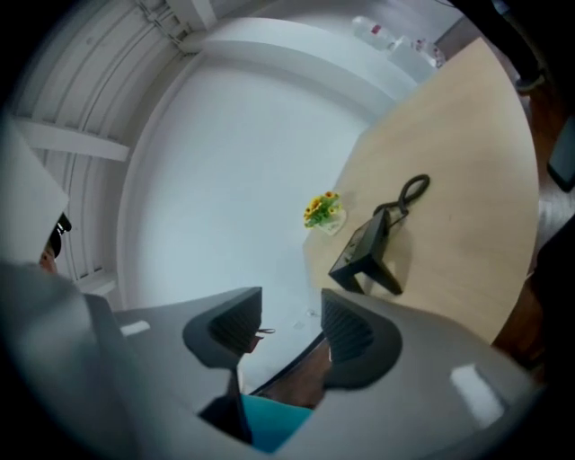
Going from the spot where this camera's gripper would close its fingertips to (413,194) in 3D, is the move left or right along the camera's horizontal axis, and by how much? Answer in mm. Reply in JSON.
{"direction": "right", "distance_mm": 293}

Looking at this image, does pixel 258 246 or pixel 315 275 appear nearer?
pixel 315 275

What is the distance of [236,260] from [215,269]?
0.228 meters

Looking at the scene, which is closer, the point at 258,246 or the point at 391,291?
the point at 391,291

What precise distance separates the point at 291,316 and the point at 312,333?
390 millimetres

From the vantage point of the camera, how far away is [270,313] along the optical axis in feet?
3.720

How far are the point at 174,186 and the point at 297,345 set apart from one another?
2.018 metres

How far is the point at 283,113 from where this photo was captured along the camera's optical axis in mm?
874

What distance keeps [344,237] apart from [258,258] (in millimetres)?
745

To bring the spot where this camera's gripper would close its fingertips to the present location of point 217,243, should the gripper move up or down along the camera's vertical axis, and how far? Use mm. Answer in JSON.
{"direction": "down", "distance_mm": 84}

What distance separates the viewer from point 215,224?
100.0 centimetres

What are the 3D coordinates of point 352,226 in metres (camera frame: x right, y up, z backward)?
(0.231, -0.002, -0.467)

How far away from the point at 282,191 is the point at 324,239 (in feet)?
1.602

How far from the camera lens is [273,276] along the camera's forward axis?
1066 mm

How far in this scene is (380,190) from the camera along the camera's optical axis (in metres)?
0.389

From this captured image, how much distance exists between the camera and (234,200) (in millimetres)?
973

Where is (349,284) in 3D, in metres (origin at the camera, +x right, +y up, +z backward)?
(0.129, -0.123, -0.261)

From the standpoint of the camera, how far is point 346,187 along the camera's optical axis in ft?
2.309

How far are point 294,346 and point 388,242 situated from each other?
162.9 centimetres

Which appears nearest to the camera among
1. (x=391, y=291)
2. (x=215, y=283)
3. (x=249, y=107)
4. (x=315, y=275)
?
(x=391, y=291)

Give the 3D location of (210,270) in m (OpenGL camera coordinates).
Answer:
(-0.684, -0.391, -1.058)

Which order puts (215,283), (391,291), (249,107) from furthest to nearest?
(215,283), (249,107), (391,291)

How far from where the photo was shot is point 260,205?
0.978 metres

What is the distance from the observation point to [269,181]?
3.119 feet

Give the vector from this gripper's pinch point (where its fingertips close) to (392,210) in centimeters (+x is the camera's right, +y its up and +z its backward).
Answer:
(27.6, 9.3, -19.7)

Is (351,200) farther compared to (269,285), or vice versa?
(269,285)

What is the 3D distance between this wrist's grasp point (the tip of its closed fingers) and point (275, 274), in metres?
1.021
